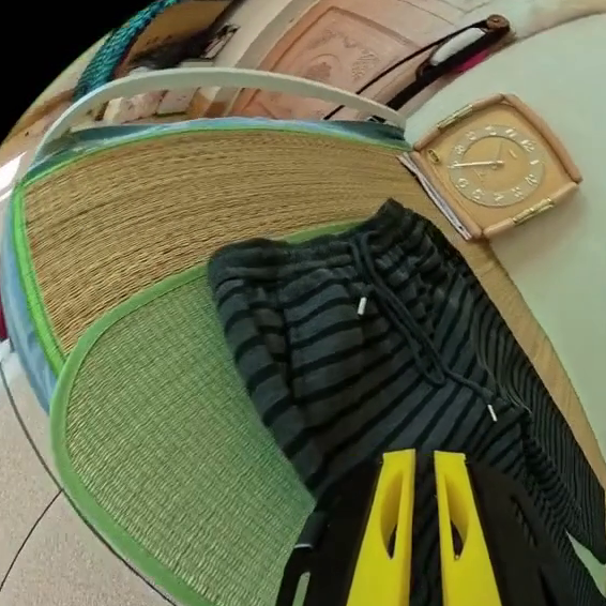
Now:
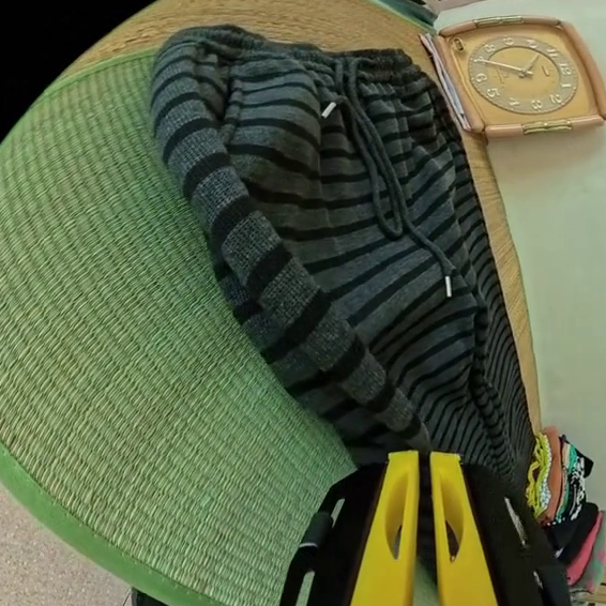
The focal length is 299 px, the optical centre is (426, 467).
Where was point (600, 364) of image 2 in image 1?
out of view
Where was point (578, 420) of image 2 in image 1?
out of view
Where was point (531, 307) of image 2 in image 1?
[572, 378]
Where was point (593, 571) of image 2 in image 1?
out of view
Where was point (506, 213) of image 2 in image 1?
[525, 300]
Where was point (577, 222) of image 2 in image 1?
[588, 288]
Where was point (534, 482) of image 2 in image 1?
out of view
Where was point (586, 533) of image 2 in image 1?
out of view
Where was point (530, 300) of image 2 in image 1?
[569, 371]
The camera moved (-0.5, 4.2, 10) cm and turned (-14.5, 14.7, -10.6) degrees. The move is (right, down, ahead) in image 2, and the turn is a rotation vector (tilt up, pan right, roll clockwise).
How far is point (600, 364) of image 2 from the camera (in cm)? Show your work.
Same point in image 1: out of view, so can't triangulate
Estimated depth ≈ 97.7 cm
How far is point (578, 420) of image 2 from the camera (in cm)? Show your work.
Same point in image 1: out of view, so can't triangulate
Estimated depth ≈ 122.6 cm
